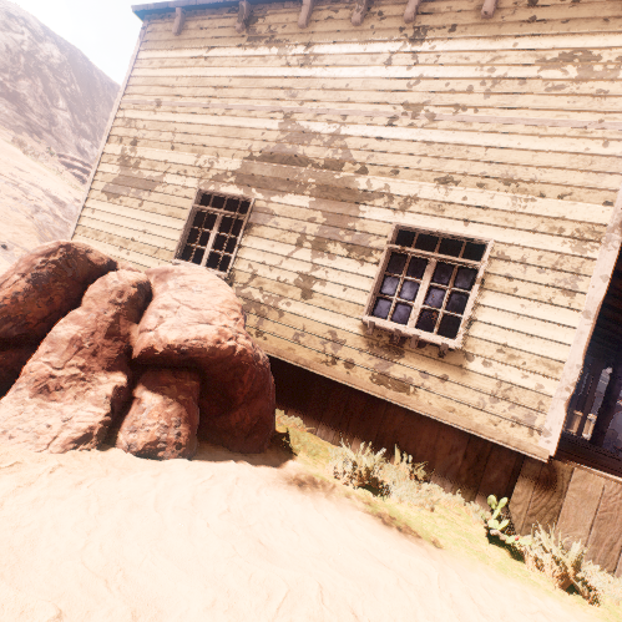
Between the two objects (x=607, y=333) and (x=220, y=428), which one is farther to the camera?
(x=607, y=333)

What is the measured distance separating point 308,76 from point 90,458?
678 centimetres

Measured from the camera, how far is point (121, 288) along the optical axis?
13.4ft

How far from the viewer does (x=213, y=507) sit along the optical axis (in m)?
2.98

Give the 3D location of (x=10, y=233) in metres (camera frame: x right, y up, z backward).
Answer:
(-10.50, 2.68, -14.37)

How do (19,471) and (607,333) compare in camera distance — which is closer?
(19,471)

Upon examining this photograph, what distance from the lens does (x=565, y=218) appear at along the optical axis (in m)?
4.90

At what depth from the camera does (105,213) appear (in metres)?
8.87

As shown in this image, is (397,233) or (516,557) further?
(397,233)

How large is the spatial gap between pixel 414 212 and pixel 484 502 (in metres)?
3.97

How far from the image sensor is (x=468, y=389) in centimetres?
502

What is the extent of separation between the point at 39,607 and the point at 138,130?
30.3ft

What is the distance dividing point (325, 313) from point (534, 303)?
2.82 meters

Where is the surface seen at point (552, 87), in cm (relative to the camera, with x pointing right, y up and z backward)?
(319, 293, -528)

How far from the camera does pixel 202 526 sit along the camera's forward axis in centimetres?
264

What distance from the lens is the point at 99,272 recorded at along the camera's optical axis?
4319 millimetres

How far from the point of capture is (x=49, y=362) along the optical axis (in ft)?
11.5

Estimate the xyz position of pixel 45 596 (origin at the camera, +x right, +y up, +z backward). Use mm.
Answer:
(-1166, -1259, -1746)

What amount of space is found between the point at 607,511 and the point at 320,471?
3131 mm

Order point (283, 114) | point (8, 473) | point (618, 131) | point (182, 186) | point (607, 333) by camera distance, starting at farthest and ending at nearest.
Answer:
point (607, 333) → point (182, 186) → point (283, 114) → point (618, 131) → point (8, 473)

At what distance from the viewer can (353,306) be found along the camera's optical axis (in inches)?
233

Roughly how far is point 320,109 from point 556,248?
172 inches

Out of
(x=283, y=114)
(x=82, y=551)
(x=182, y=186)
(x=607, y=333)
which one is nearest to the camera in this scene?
(x=82, y=551)
